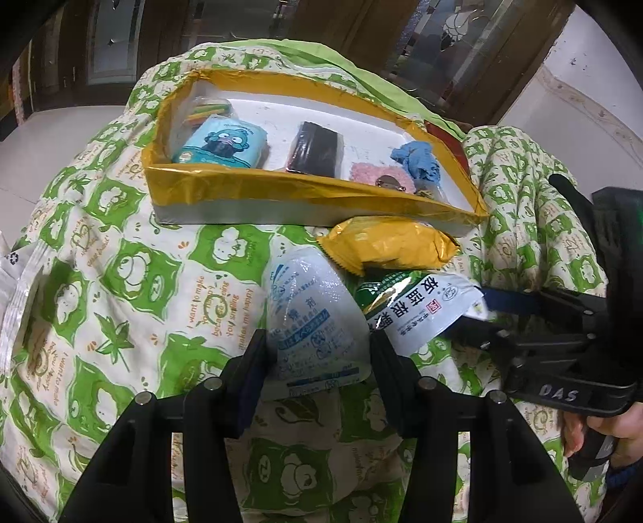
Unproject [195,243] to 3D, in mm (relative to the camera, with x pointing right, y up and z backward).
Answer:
(-72, 16, -129)

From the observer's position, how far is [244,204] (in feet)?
0.417

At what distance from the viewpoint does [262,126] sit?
205mm

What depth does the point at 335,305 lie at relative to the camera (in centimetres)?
10.8

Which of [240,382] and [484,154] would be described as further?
[484,154]

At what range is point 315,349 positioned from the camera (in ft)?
0.326

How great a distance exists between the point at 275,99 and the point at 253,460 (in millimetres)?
318

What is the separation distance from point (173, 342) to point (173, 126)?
6.00 inches

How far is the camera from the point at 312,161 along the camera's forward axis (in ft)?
0.544

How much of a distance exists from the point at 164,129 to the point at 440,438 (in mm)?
201

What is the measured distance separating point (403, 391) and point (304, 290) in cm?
5.9

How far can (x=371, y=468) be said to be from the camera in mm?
98

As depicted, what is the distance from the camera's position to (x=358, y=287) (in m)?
0.146

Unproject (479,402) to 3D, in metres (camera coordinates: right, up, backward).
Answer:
(0.056, -0.046, -0.064)

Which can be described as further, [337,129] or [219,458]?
[337,129]

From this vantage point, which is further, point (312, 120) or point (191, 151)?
point (312, 120)

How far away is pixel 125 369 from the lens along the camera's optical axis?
82 mm

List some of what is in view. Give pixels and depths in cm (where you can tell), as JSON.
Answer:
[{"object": "clear plastic wrapper", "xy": [14, 290]}, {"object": "green-and-white sachet", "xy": [417, 310], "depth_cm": 13.2}, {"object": "green-and-white quilt", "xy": [120, 282], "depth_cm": 9.9}, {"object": "yellow snack bag", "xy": [391, 250], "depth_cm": 14.1}, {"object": "crumpled blue cloth", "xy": [415, 159], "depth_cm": 22.7}, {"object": "teal tissue pack", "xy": [221, 143], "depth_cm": 14.4}]
